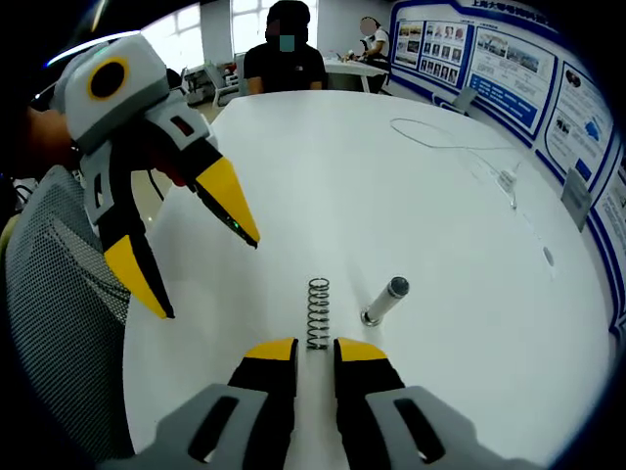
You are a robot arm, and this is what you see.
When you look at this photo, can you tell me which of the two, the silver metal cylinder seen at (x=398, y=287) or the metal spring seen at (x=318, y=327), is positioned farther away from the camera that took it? the metal spring
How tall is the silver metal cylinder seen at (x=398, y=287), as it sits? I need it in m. 0.059 metres
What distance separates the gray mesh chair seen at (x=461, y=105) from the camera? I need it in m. 1.526 metres
